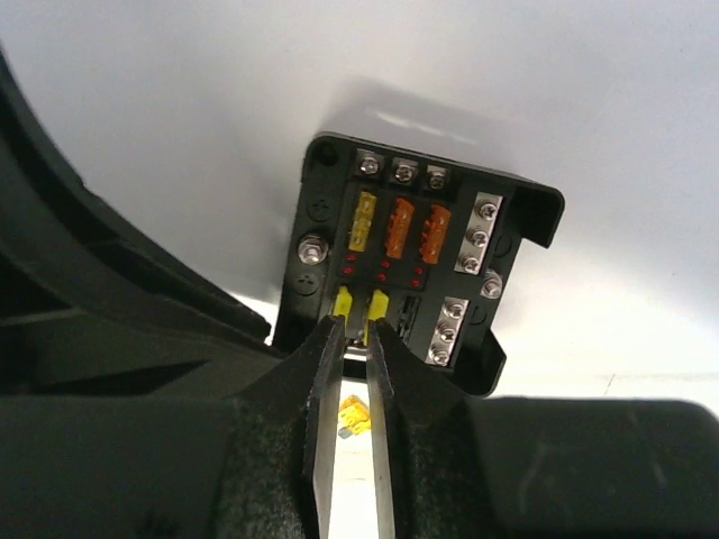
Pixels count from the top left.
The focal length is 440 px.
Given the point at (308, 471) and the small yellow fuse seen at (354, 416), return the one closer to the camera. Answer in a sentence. The point at (308, 471) and the small yellow fuse seen at (354, 416) differ in depth, and the closer of them is the point at (308, 471).
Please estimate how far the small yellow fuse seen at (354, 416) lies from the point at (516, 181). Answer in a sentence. distance from the small yellow fuse seen at (354, 416) to the point at (516, 181) is roughly 5.0 inches
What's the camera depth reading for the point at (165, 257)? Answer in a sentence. Seen from the camera, the point at (165, 257) lies at a depth of 5.1 inches.
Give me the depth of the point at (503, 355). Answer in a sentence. The estimated depth of the point at (503, 355) from the camera is 6.3 inches.
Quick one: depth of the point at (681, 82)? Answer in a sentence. The camera is separated from the point at (681, 82) by 6.3 inches.
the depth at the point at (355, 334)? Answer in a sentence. The point at (355, 334) appears at a camera distance of 6.3 inches.
